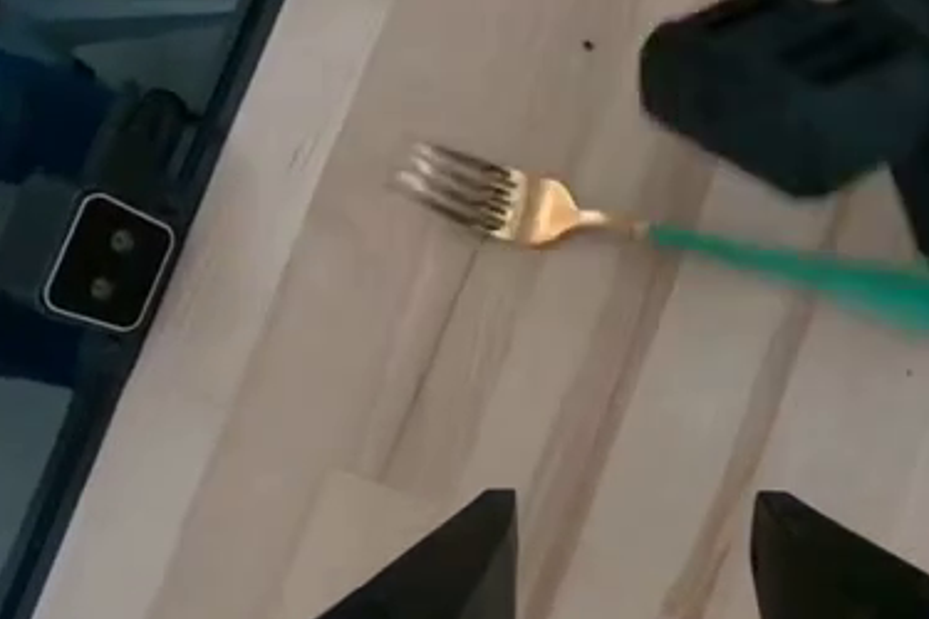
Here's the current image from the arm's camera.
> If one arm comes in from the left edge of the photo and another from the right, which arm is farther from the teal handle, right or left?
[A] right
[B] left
B
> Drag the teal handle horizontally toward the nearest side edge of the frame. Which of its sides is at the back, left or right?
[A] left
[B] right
A
